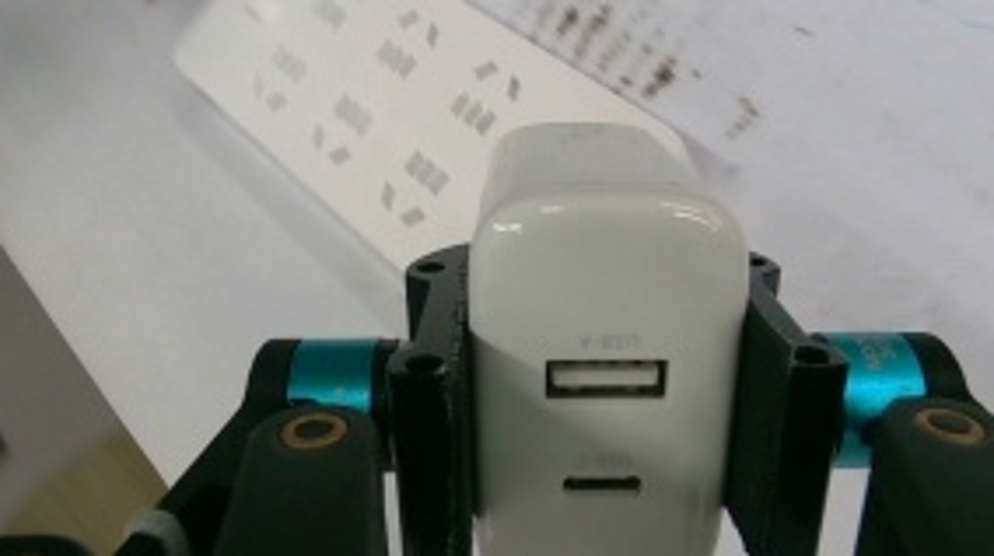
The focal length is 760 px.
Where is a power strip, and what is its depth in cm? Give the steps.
Position in the image: (358, 71)
Opposite edges: (354, 227), (484, 16)
Size in the image = √((484 − 354)² + (227 − 16)²) = 248 px
Actual size ≈ 8.5 cm
Depth = focal length × actual size / size in the image = 760 × 8.5 / 248 = 26.0 cm
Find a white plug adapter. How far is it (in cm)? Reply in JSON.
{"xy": [607, 250], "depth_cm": 8.7}
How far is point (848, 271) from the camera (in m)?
0.223
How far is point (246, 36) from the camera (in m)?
0.304
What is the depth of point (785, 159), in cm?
23.8
